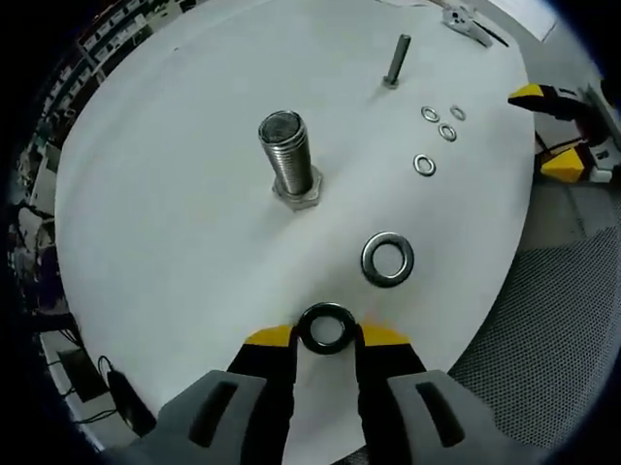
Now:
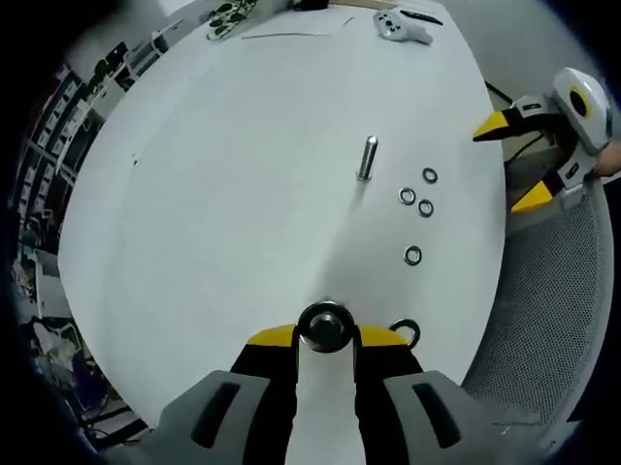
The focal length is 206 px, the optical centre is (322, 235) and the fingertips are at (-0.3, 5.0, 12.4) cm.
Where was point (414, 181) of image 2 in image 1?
[440, 107]
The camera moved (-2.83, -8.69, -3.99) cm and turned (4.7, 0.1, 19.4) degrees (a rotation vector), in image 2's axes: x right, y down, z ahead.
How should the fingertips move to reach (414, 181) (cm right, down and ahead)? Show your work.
Same point in image 1: (440, 107)
Lens distortion: too large to triangulate
Estimated depth ≈ 20.2 cm
Right of the camera ≈ 10.0 cm
Down from the camera ≈ -5.9 cm
From the fingertips = (right, down, depth) - fingertips = (10.0, -5.9, 20.2) - (-0.3, 5.0, 12.4) = (10.3, -10.9, 7.8) cm
Would closing now pinch that exact spot? no
